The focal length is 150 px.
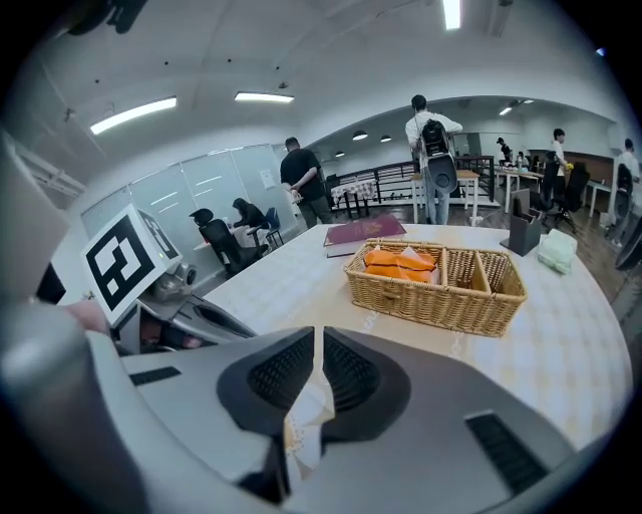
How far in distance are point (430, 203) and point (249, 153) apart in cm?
376.7

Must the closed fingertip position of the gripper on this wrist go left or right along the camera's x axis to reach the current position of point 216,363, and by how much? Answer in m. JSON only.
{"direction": "left", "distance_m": 0.040}

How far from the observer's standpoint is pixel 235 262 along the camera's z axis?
5.294 feet

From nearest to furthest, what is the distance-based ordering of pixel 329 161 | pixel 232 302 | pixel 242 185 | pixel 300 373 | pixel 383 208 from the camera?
pixel 300 373 → pixel 232 302 → pixel 242 185 → pixel 383 208 → pixel 329 161

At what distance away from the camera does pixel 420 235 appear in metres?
0.48

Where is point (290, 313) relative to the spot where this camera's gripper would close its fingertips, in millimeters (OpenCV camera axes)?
(-66, 80, 236)

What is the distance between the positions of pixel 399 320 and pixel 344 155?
5.09 metres

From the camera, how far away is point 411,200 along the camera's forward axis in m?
3.05

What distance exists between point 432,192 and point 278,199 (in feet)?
10.94

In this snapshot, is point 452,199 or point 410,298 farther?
point 452,199

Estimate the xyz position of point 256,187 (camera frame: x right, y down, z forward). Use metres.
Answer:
(-1.514, -1.631, 3.215)

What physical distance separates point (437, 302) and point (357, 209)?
3.48m

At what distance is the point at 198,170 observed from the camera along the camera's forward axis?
2244 mm

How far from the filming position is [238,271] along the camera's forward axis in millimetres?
1658

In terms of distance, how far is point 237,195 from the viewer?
2910mm

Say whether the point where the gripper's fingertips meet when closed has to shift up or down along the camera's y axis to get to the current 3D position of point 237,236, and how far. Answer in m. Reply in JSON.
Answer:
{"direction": "up", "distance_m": 0.403}

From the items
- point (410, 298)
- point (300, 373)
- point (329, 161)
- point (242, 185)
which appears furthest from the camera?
point (329, 161)

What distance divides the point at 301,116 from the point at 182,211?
3882mm

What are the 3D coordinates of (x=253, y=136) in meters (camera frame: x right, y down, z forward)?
(-1.630, -2.909, 2.906)

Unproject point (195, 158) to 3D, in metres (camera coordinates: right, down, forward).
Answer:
(-2.464, -1.937, 2.145)

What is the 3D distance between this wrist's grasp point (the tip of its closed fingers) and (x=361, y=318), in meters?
0.20

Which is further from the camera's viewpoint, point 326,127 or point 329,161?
point 329,161

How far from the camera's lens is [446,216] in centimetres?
158.4

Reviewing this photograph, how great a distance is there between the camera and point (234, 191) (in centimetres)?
285.2

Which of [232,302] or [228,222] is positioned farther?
[228,222]

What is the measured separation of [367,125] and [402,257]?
473.4 cm

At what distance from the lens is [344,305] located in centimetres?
32.2
